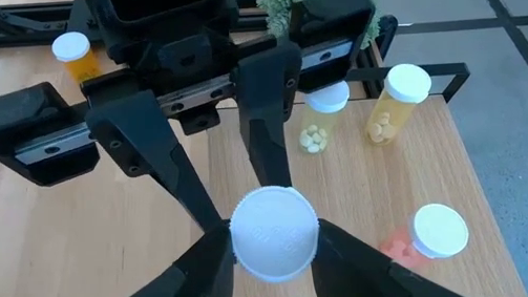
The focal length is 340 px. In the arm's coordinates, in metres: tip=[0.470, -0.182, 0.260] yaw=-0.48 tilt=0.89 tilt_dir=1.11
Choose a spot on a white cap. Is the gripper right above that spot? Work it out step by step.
White cap: at (273, 232)
Going straight down, the gripper lands at: (275, 236)
Offset right in the picture: about -0.002 m
Offset up in the picture: about -0.007 m
Picture right, in the arm's axes = (cos(yaw), sin(yaw)) = (cos(-0.48), sin(-0.48)) = (0.887, -0.462)
Picture up, in the arm's axes = (-sin(yaw), cos(yaw)) = (0.462, 0.887)
Move = offset right * picture right + offset up * picture up = -0.002 * (0.887, -0.462) + (-0.007) * (0.462, 0.887) = (-0.005, -0.005) m
Goal = tip + move = (0.470, -0.182) + (-0.005, -0.005) = (0.465, -0.187) m
Distance to move = sqrt((-0.005)^2 + (-0.005)^2) = 0.007 m
Lined up (within 0.02 m)? 0.007 < 0.02, so yes
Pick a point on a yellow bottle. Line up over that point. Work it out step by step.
Yellow bottle: at (395, 101)
Going straight down, the gripper lands at: (275, 236)
Offset right in the picture: about 0.086 m
Offset up in the picture: about 0.116 m
Picture right, in the arm's axes = (cos(yaw), sin(yaw)) = (cos(-0.48), sin(-0.48)) = (0.887, -0.462)
Picture up, in the arm's axes = (-sin(yaw), cos(yaw)) = (0.462, 0.887)
Move = offset right * picture right + offset up * picture up = 0.086 * (0.887, -0.462) + 0.116 * (0.462, 0.887) = (0.130, 0.063) m
Goal = tip + move = (0.470, -0.182) + (0.130, 0.063) = (0.600, -0.119) m
Distance to move = sqrt(0.130^2 + 0.063^2) = 0.144 m
Lined up to begin with (within 0.02 m)? 0.144 >= 0.02, so no
